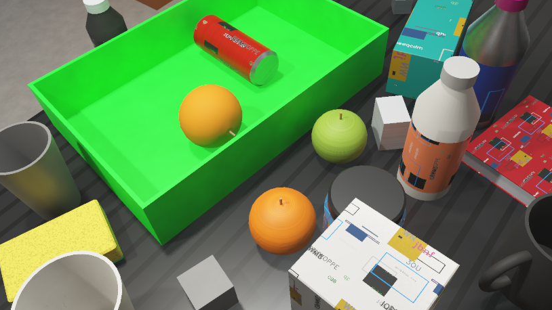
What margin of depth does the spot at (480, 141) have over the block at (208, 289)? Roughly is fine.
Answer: It's 114 millimetres deeper.
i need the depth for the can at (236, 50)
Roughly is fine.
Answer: The can at (236, 50) sits about 615 millimetres away.
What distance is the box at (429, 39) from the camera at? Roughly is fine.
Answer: 573 millimetres from the camera.
